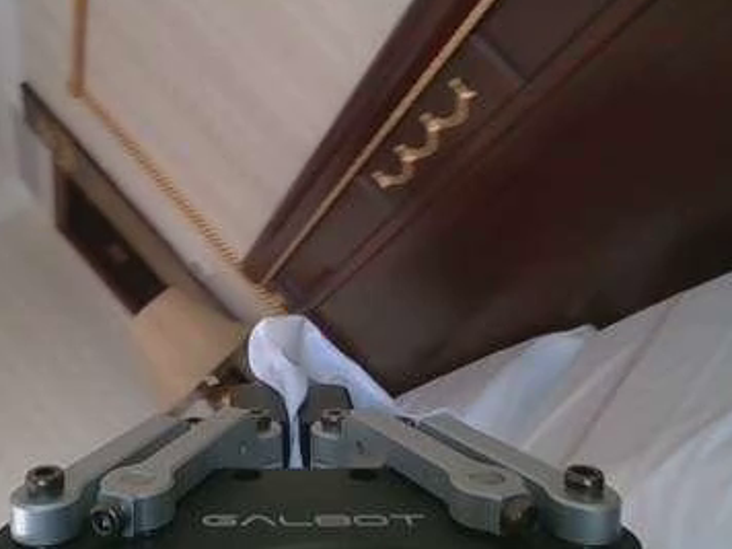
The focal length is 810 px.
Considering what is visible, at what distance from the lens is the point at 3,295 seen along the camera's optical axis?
11.662 ft

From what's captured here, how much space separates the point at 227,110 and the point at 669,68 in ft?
3.567

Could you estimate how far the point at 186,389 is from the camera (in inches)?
93.41

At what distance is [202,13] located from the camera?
1.607 meters

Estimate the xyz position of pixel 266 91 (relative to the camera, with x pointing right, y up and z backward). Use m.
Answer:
(-0.207, 0.379, -1.636)

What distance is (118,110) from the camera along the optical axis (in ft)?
7.426

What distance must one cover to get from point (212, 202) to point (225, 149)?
30.8 cm

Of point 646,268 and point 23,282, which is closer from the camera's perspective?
point 646,268

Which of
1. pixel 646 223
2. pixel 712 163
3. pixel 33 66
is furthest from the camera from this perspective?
pixel 33 66

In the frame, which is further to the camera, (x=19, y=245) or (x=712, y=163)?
(x=19, y=245)

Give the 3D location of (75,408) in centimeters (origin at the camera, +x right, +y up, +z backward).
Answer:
(-130.9, -60.7, -353.1)

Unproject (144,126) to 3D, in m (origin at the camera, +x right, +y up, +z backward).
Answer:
(-0.626, 0.420, -2.204)

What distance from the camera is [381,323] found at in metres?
1.884

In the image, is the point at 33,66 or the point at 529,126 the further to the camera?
the point at 33,66

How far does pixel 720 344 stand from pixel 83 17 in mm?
1780

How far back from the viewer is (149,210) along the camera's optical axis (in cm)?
264.3

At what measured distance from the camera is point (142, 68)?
77.74 inches

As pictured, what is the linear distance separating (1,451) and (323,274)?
7.290ft

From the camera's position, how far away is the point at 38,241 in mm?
3677

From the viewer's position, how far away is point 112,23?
1.931 meters

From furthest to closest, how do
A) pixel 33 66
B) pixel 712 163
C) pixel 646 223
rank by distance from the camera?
pixel 33 66 > pixel 646 223 > pixel 712 163

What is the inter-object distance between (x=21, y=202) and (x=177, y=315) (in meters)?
1.720

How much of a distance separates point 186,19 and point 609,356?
112.9cm
